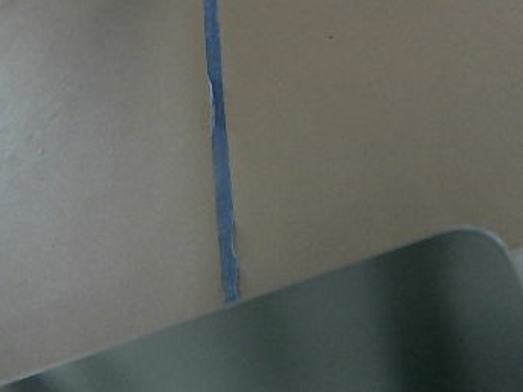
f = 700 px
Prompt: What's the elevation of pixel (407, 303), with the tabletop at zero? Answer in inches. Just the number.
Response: 4.4

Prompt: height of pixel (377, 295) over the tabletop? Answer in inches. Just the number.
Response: 4.4

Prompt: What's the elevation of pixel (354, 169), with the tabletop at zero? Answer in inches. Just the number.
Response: 0.0

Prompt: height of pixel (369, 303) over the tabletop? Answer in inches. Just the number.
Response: 4.4

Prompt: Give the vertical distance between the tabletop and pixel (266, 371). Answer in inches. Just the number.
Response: 4.3

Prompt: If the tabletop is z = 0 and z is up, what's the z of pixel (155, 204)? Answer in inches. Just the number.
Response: 0.0

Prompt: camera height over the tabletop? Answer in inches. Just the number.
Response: 10.4

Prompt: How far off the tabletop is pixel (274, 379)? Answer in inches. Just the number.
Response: 4.3

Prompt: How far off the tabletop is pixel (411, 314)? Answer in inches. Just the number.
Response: 4.3

